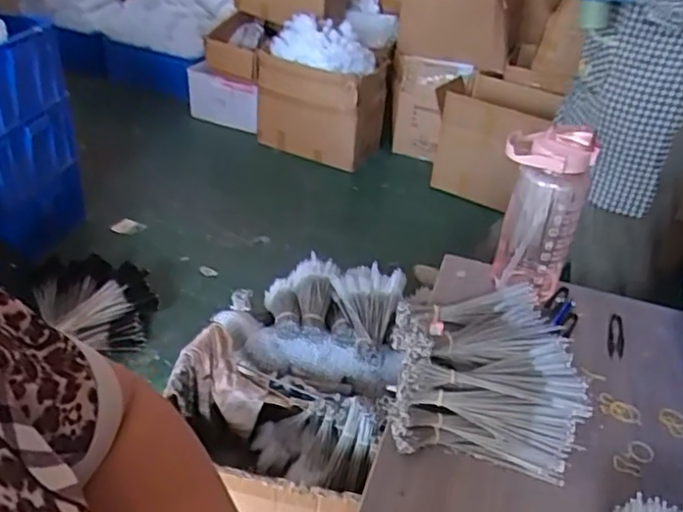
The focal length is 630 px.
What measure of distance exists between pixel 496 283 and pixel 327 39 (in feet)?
5.857

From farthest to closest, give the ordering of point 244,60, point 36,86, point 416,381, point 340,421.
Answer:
point 244,60
point 36,86
point 340,421
point 416,381

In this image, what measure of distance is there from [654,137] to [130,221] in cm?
177.0

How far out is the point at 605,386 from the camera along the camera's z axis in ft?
2.960

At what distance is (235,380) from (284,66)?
1766 millimetres

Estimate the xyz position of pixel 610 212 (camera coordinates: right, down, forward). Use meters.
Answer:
(0.674, -0.109, 1.588)

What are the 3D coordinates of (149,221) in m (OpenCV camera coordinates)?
(-0.736, -0.134, 2.437)

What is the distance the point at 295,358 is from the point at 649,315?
2.224 ft

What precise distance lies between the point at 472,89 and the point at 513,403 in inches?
90.33

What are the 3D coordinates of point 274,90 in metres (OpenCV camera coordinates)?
(-0.291, -0.715, 2.748)

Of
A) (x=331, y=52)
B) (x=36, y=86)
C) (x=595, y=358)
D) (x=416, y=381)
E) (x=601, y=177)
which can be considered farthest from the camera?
(x=331, y=52)

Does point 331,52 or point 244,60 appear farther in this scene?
point 244,60

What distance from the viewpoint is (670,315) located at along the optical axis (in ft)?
3.454

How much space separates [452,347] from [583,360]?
229 mm

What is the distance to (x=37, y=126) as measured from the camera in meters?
2.054

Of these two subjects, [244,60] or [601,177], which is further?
[244,60]

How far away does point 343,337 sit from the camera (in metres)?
1.287

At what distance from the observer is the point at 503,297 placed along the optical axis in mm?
980

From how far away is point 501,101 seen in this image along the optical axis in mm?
2640

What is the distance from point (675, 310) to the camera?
1.057 meters

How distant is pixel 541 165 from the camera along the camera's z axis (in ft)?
3.107

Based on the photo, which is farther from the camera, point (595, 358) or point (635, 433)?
point (595, 358)

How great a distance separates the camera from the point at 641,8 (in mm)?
1358
